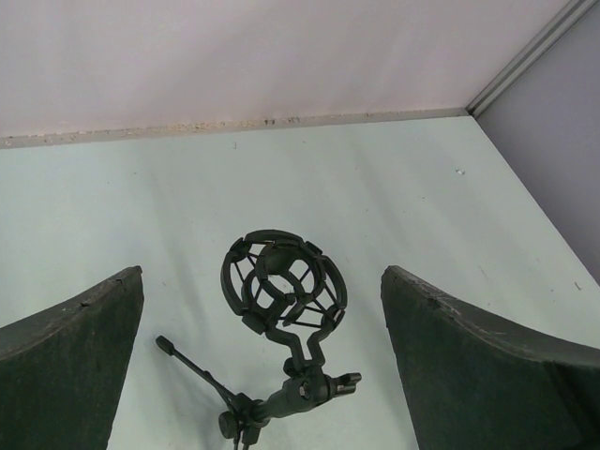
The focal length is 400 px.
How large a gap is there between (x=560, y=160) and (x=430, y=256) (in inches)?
15.99

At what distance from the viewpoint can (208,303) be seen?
448mm

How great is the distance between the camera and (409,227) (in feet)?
2.093

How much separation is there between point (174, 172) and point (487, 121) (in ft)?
2.374

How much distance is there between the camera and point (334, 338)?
0.489 m

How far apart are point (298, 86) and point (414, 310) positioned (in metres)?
0.553

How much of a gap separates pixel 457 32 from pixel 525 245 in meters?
0.376

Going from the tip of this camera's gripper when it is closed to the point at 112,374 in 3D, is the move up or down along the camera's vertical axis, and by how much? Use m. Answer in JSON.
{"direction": "down", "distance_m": 0.025}

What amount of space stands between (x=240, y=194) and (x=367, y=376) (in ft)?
0.913

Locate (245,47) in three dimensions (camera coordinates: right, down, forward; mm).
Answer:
(-70, -225, 506)

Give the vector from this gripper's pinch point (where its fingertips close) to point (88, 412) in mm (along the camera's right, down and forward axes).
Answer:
(-40, 29, -50)

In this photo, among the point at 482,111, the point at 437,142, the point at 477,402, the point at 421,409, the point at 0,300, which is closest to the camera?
the point at 477,402

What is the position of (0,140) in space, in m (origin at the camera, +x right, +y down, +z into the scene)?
(-0.357, -0.101, 0.448)

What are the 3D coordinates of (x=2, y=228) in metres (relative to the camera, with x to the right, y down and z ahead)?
(-0.314, 0.003, 0.397)

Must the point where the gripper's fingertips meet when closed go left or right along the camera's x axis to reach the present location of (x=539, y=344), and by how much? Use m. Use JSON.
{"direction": "right", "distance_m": 0.060}

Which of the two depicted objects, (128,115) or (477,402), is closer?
(477,402)

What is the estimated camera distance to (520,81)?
0.852m

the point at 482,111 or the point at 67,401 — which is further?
the point at 482,111

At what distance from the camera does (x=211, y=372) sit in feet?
1.348

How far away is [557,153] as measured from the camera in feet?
2.710

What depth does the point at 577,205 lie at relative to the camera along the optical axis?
813mm

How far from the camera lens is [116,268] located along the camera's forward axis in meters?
0.425

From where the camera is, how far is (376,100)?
74.8 centimetres

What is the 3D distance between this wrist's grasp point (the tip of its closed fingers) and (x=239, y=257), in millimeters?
156

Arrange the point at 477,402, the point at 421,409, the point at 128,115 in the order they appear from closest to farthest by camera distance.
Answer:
the point at 477,402, the point at 421,409, the point at 128,115

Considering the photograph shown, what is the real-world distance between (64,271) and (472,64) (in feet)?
2.528

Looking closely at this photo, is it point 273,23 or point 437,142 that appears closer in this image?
point 273,23
